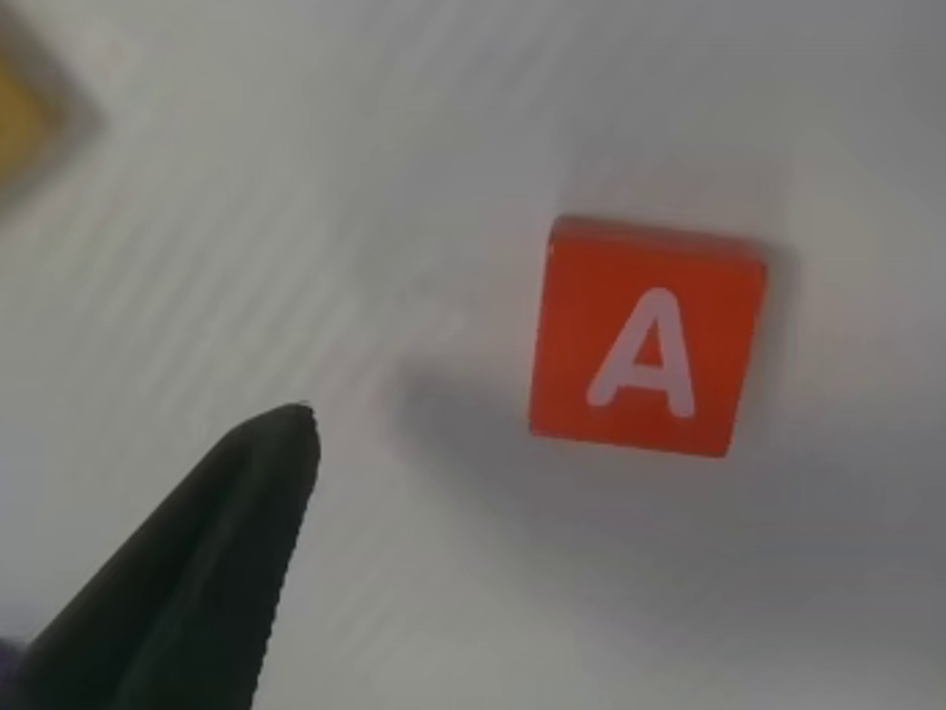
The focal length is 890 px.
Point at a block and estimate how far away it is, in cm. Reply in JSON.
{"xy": [651, 305], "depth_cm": 12.3}
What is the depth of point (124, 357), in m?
0.14
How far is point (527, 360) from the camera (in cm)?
14.3
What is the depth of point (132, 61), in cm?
12.5
